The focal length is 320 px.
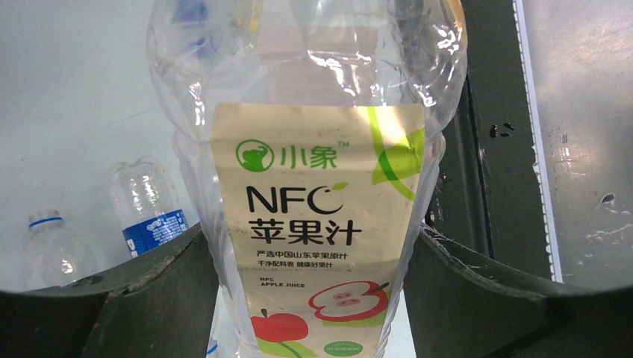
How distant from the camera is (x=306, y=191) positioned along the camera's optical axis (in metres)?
0.082

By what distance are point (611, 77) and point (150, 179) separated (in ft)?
1.645

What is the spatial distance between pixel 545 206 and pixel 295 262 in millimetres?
349

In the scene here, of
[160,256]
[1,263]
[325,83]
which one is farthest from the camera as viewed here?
[1,263]

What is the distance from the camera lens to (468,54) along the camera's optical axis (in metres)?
0.347

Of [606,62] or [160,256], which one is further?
[606,62]

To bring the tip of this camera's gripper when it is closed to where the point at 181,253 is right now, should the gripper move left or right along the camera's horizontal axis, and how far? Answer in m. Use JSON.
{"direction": "left", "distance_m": 0.039}

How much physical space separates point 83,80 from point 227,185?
0.415 metres

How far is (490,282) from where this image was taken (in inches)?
2.78

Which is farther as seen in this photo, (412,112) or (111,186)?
(111,186)

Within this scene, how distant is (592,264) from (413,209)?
37.2 centimetres

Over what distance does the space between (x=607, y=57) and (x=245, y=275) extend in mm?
438

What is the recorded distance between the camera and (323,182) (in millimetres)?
80

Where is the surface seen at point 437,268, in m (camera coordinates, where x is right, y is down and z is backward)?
(0.034, 0.026, -0.093)

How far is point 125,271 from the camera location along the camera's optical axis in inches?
3.29

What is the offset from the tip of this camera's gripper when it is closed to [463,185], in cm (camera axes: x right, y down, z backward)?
(16.1, -1.1, -20.0)

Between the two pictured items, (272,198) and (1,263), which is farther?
(1,263)

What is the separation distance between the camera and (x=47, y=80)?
0.385m

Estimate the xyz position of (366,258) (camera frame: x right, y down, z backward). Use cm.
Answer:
(1.5, 2.4, -9.7)

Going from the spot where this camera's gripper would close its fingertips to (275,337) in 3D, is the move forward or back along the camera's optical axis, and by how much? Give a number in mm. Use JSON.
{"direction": "back", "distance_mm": 21}

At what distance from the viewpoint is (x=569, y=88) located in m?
0.341

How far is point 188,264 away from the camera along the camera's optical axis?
10.0cm

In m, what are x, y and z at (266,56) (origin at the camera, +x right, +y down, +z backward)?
(-0.011, -0.026, -0.069)

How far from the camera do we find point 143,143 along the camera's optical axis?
377mm

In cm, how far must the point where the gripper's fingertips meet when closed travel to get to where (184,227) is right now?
24.3

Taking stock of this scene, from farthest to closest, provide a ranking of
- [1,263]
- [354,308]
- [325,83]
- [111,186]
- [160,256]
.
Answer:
[1,263]
[111,186]
[354,308]
[160,256]
[325,83]

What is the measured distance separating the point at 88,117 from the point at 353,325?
41.0 cm
